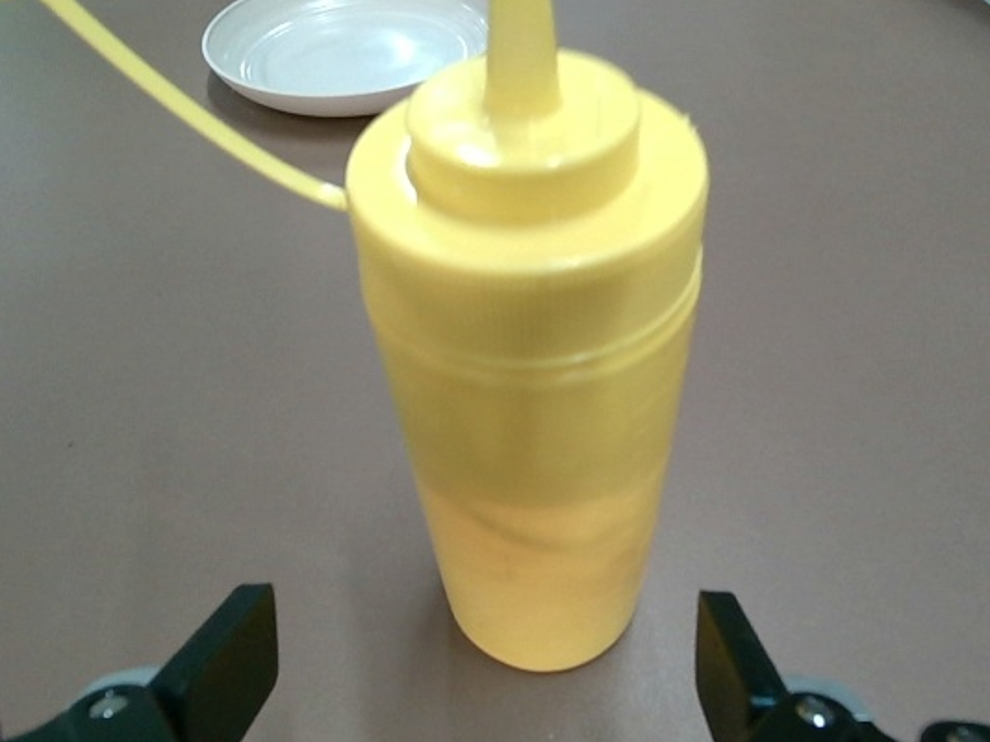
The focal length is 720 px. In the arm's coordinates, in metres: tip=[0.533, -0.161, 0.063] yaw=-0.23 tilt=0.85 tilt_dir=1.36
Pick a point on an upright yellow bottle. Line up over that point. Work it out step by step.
Upright yellow bottle: at (527, 364)
Going straight down, the gripper lands at: (509, 695)
Gap right in the picture ≈ 0.010 m
Gap up in the picture ≈ 0.009 m
Picture right, in the arm's axes = (cos(yaw), sin(yaw)) = (cos(-0.23), sin(-0.23)) = (0.974, -0.228)
Picture up, in the arm's axes = (-sin(yaw), cos(yaw)) = (0.228, 0.974)
Move = gap right * picture right + gap up * picture up = 0.010 * (0.974, -0.228) + 0.009 * (0.228, 0.974) = (0.012, 0.006) m
New position = tip + move = (0.533, -0.161) + (0.012, 0.006) = (0.545, -0.155) m
Length of the move = sqrt(0.012^2 + 0.006^2) = 0.013 m
Lined up before moving (within 0.02 m)? 0.013 < 0.02, so yes
